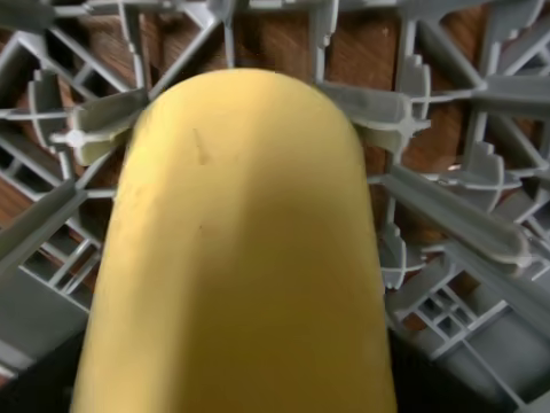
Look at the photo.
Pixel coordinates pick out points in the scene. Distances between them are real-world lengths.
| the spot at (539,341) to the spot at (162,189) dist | 21 cm. |
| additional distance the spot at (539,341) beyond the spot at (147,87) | 4 cm. |
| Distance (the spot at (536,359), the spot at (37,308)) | 24 cm. |
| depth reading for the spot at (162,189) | 7 cm. |
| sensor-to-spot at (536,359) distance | 19 cm. |
